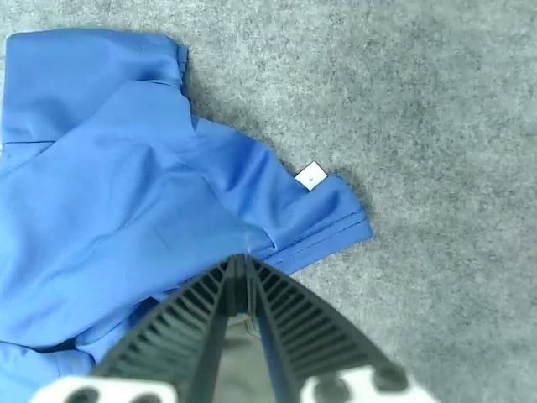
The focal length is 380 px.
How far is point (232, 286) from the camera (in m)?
0.121
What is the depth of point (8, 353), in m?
0.186
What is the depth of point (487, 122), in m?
0.232
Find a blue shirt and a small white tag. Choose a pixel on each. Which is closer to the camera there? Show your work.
Blue shirt: pixel (108, 185), depth ~ 21.5 cm
Small white tag: pixel (311, 175), depth ~ 23.7 cm
Compare the depths: 21.5 < 23.7
Closer to the camera: blue shirt
